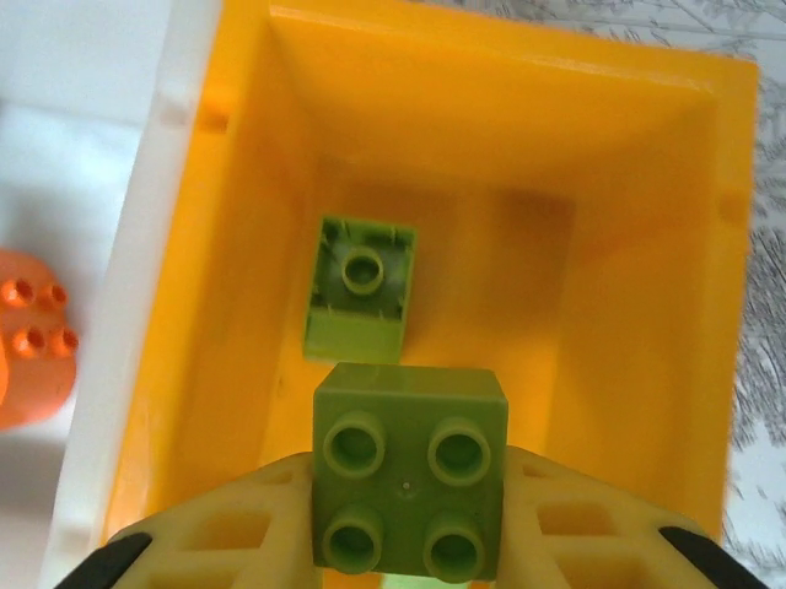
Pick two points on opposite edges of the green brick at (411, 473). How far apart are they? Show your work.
Real size ≈ 3.0 cm
Opposite edges: (314, 468), (502, 478)
Apparent size = √((502 - 314)² + (478 - 468)²) = 188 px
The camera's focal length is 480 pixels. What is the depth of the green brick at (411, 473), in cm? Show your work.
Distance = focal length · real size / apparent size = 480 · 3.0 / 188 = 7.7 cm
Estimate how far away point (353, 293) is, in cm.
15.3
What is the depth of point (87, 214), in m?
0.17
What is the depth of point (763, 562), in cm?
16.8
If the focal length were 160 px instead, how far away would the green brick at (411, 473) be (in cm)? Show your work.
Distance = focal length · real size / apparent size = 160 · 3.0 / 188 = 2.6 cm
